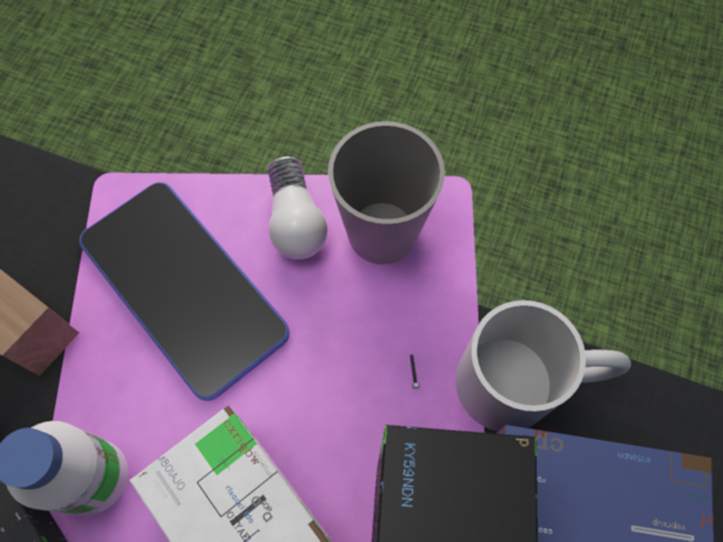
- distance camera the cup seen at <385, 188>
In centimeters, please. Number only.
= 50.5
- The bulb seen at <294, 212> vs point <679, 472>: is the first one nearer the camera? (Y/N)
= N
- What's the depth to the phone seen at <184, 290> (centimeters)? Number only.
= 49.2
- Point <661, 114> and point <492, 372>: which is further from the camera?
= point <661, 114>
